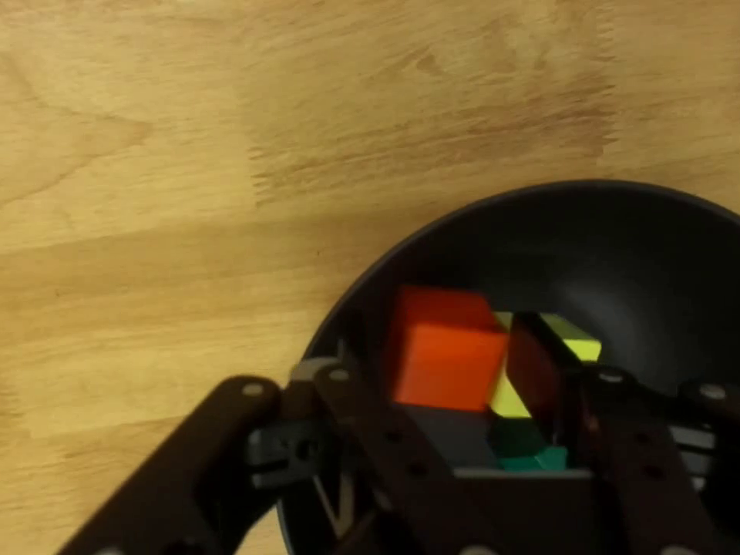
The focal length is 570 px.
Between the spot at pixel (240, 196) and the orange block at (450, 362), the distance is 10.0 centimetres.
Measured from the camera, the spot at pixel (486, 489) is 9.4 centimetres away.
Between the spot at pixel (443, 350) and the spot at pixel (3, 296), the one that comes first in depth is the spot at pixel (443, 350).
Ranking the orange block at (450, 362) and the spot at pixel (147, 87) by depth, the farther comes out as the spot at pixel (147, 87).
